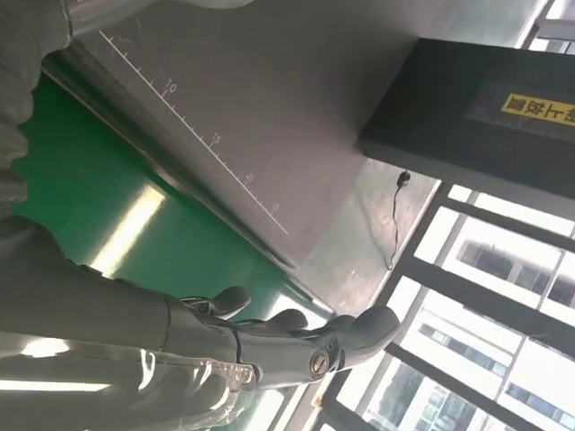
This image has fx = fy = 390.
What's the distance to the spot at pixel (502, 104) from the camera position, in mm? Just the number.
337

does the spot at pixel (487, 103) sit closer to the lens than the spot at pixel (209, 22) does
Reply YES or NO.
NO

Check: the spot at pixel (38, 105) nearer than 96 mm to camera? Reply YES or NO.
NO

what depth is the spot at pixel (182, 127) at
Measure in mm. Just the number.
224

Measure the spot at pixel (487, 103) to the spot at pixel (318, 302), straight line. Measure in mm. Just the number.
332

